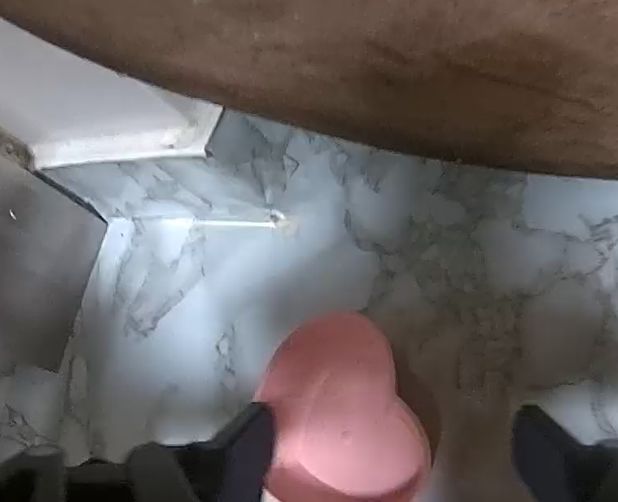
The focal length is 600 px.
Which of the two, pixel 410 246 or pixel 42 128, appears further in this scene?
pixel 42 128

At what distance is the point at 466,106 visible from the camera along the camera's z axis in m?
0.163

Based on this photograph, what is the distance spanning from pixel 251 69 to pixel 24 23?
0.227ft

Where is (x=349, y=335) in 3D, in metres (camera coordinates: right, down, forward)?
(0.013, 0.028, 0.198)

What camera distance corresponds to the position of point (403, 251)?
0.227m

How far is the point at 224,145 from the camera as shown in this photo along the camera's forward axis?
234 mm

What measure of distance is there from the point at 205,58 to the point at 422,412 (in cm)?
13.2

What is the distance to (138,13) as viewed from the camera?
0.145 metres

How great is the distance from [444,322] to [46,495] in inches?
6.14

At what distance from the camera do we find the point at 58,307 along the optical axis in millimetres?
313

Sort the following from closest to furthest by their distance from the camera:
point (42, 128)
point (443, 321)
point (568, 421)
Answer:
1. point (568, 421)
2. point (443, 321)
3. point (42, 128)

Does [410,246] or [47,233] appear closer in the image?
[410,246]

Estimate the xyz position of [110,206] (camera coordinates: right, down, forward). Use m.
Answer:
(-0.112, -0.025, 0.329)

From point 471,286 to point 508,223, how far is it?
27mm

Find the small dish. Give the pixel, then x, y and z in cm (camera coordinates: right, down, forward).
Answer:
(347, 429), at (1.1, 5.7, 18.8)

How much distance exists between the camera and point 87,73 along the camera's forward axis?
0.699ft

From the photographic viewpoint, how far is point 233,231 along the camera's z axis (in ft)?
0.916

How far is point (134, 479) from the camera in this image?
8.6 cm
